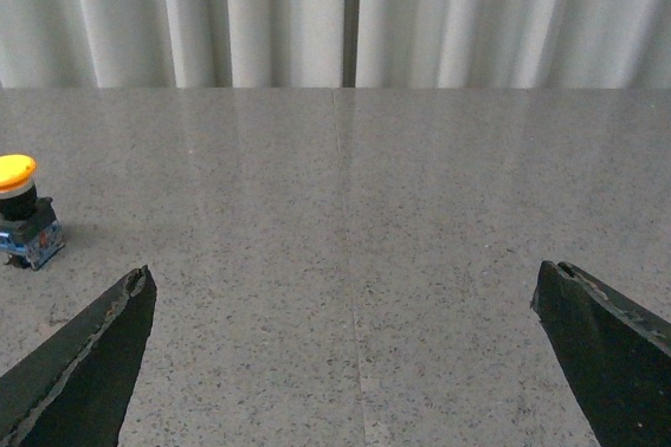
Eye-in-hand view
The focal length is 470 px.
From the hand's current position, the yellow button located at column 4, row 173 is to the left.
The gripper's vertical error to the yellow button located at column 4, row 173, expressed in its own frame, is 8.6 cm down.
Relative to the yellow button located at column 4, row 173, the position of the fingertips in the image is lower.
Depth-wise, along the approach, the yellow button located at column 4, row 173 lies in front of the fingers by 19.2 cm.
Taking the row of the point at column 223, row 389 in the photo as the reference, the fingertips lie above it.
